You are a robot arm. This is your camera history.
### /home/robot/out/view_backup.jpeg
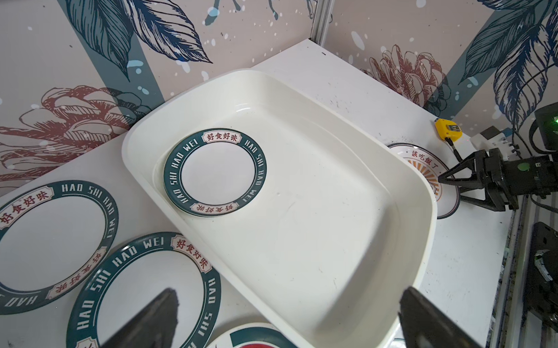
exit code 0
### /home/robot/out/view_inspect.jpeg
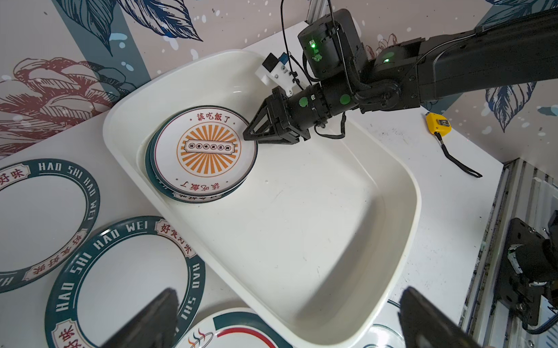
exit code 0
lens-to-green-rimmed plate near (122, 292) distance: 31.9 centimeters
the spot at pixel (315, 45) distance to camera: 28.4 centimeters
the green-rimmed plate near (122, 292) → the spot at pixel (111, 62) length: 37.2 centimeters
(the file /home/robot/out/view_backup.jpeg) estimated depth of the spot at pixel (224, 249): 37.0 centimeters
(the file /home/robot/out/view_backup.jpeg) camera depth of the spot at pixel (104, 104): 43.7 centimeters
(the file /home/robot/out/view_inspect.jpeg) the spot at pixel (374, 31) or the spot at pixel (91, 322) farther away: the spot at pixel (374, 31)
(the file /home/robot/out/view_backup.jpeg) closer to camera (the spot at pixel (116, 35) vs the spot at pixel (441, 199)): the spot at pixel (116, 35)
